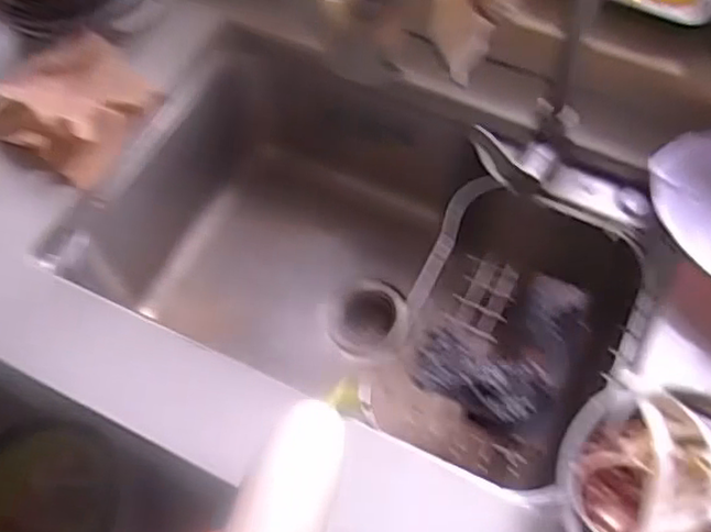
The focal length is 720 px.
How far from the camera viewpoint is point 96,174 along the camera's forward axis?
2.742 ft

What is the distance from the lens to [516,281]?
2.950ft

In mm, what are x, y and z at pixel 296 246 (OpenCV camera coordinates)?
(-86, -28, 1052)

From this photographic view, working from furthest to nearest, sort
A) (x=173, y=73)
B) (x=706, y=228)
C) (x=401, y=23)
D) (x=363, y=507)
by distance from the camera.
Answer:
1. (x=173, y=73)
2. (x=706, y=228)
3. (x=363, y=507)
4. (x=401, y=23)

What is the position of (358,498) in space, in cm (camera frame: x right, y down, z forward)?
(0.2, 20.8, 64.5)

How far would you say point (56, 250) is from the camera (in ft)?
2.658

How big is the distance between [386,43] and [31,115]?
46.4 cm

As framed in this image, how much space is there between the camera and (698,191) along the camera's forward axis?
29.27 inches

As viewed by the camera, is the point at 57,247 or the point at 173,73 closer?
the point at 57,247

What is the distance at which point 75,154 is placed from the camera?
0.806 meters

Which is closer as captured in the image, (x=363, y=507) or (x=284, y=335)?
(x=363, y=507)

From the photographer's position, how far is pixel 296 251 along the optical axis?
1.049 m

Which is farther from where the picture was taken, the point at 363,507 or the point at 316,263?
the point at 316,263

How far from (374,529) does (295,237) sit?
20.24 inches

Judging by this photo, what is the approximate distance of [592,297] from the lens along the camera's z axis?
84.2cm

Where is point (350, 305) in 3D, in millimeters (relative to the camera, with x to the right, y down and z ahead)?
(-7, 55, 1012)

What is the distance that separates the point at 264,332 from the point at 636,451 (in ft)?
1.821

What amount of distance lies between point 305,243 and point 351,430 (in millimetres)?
436

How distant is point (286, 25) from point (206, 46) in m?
0.130

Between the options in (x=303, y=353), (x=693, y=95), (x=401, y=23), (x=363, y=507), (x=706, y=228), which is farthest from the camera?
(x=303, y=353)

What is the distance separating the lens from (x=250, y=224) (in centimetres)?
106.3

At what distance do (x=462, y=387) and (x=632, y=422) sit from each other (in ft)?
0.649

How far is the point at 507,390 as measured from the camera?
30.33 inches
